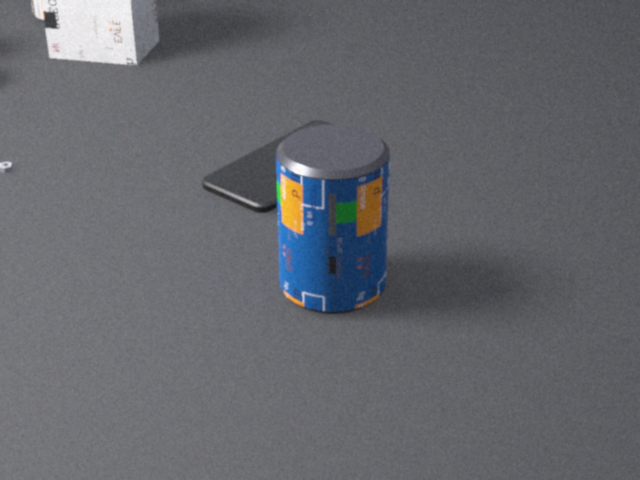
What's the camera's distance to the spot at pixel (325, 303), in millimetres? Roughly is fine.
The depth is 739 mm.

Seen from the camera, which is farther off, the spot at pixel (102, 11) or the can near (332, 217)?
The spot at pixel (102, 11), by depth.

What distance separates the spot at pixel (394, 240) from the camera, in millimetres? Roughly is fine.
Depth: 828 mm.

Depth estimate for the spot at pixel (151, 31), please. Use millimetres. Roughly is fine.
It's about 1143 mm away.

What's the z-distance of the spot at pixel (371, 166) from the camera, in millimetres? Roughly is fine.
Around 698 mm.

How far apart are the can near (332, 217) and the spot at pixel (371, 166) in real space, point to point, in millimetres? Roughly is fine.
About 41 mm apart.

